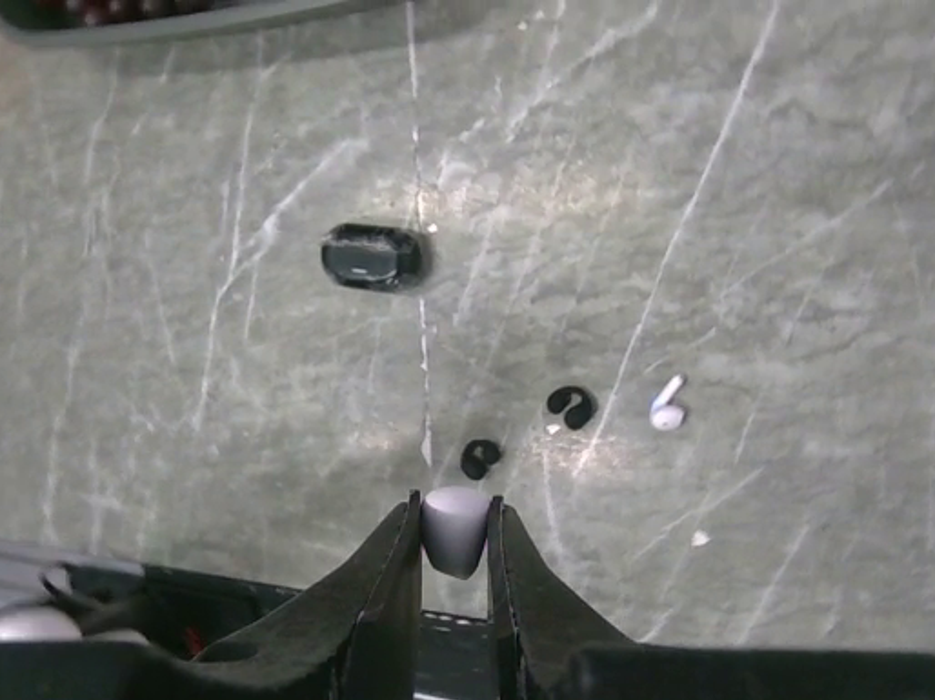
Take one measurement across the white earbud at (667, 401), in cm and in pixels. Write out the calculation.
Physical span ≈ 2.6 cm
Opposite edges: (667, 384), (667, 430)
Span in the image = 430 − 384 = 46 px
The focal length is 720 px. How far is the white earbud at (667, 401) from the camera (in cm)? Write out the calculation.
Depth = focal length × physical span ÷ span in the image = 720 × 2.6 ÷ 46 = 40.7 cm
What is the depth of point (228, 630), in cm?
56.4
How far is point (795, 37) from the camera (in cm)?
34.7
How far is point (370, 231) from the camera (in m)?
0.431
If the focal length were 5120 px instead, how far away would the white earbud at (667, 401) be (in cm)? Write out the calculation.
Depth = focal length × physical span ÷ span in the image = 5120 × 2.6 ÷ 46 = 289.4 cm
